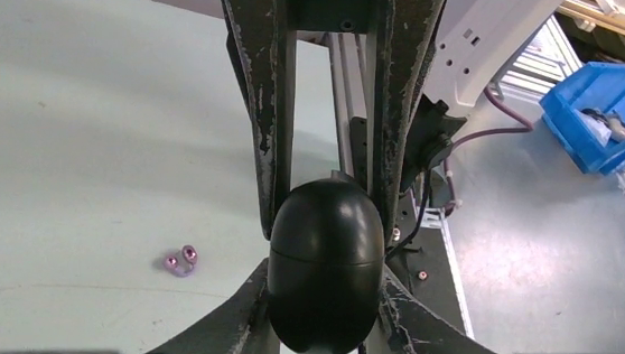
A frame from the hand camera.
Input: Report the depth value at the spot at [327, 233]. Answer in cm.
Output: 9.2 cm.
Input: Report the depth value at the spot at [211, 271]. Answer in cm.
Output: 45.0 cm.
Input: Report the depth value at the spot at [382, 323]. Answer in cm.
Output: 9.3 cm.
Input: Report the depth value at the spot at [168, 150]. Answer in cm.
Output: 52.4 cm.
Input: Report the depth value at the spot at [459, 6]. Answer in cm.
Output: 72.7 cm.
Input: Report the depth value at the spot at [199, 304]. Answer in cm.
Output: 42.6 cm.
